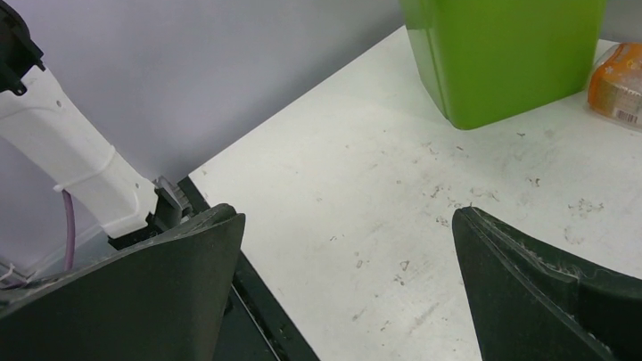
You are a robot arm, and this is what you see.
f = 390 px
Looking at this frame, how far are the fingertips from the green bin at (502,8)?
43.7 cm

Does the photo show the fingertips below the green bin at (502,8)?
yes

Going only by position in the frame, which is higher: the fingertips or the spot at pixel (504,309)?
the fingertips

